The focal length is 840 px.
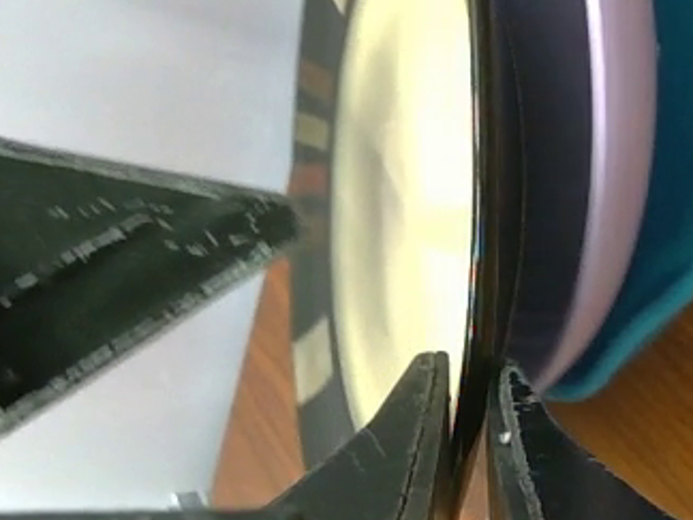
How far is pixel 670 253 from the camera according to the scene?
19.5cm

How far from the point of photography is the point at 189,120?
0.446 m

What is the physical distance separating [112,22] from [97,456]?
0.907 ft

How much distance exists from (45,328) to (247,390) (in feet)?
1.003

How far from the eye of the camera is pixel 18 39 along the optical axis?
40.1cm

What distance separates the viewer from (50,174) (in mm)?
196

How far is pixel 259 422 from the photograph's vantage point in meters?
0.479

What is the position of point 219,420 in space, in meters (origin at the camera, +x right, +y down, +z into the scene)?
(-0.081, 0.105, 0.566)

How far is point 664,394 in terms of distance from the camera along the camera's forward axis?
8.69 inches

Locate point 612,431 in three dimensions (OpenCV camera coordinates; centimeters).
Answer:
(7.8, 5.0, 23.7)

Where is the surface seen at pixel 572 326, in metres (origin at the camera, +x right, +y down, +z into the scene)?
(0.044, 0.013, 0.160)

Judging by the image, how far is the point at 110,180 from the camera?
19.9 cm

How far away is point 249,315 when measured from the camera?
507mm

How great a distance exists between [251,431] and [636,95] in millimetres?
386

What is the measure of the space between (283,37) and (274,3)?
0.017m

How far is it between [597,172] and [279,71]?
0.318 m

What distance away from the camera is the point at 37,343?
196 millimetres

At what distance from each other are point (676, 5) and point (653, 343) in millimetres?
90
